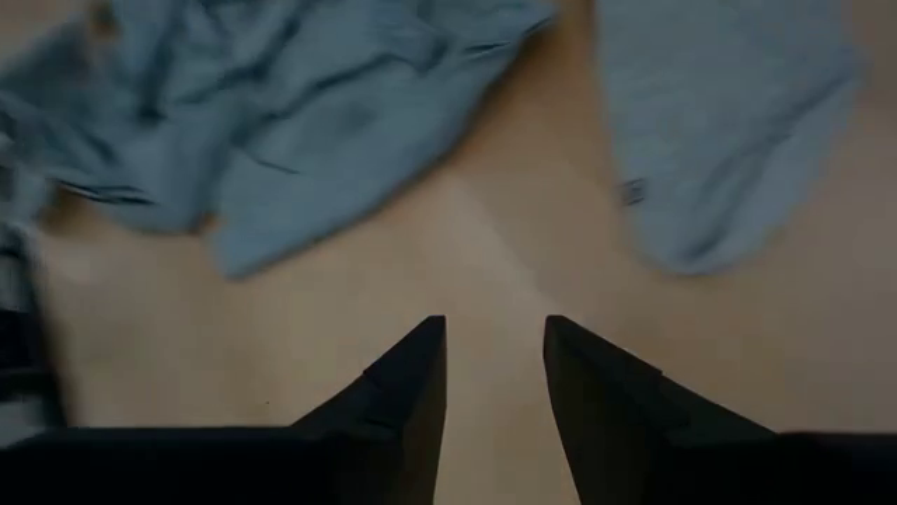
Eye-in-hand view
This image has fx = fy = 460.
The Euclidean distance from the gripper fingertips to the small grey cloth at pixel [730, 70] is 0.149 meters.
